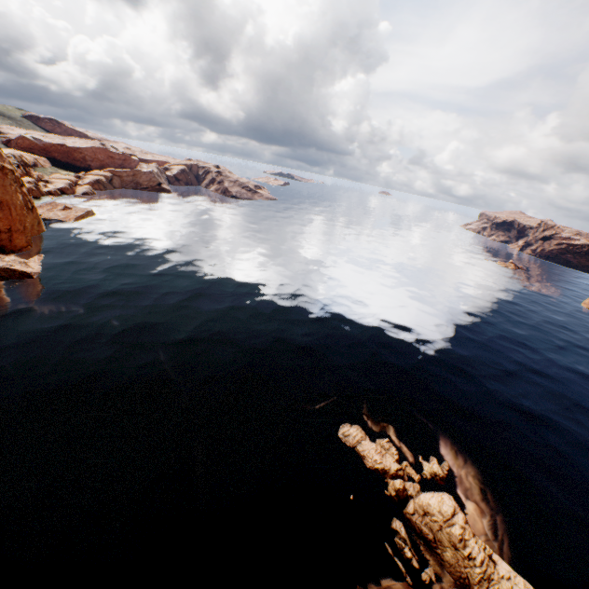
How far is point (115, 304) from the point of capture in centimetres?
4009

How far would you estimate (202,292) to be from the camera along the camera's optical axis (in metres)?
47.6

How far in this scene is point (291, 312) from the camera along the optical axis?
4670 cm

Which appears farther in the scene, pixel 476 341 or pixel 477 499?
pixel 476 341

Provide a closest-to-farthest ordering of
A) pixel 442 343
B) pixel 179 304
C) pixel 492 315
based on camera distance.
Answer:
pixel 179 304 → pixel 442 343 → pixel 492 315

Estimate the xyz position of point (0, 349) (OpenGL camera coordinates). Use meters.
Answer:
(-28.79, -5.43, -29.34)

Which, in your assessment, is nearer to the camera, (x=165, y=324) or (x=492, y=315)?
(x=165, y=324)

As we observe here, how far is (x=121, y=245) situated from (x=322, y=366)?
47.9m

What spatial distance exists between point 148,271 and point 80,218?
3259 centimetres

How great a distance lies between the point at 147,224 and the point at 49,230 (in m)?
20.2

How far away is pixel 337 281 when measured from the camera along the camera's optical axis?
62.4 m

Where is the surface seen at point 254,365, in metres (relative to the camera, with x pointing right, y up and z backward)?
(-4.47, -8.08, -33.85)

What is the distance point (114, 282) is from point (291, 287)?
93.8 ft

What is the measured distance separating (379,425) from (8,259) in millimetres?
53551

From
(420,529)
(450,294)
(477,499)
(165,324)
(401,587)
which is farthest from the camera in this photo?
(450,294)

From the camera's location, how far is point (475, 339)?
49.6 metres

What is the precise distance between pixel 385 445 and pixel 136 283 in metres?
40.9

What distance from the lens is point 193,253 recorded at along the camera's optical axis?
62.1 meters

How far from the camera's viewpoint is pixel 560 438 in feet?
105

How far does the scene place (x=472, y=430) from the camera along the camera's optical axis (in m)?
30.9

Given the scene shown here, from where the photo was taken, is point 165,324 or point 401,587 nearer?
point 401,587

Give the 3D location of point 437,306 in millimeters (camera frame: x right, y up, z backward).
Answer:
(28873, -2346, -60027)

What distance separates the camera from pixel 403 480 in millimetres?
24266
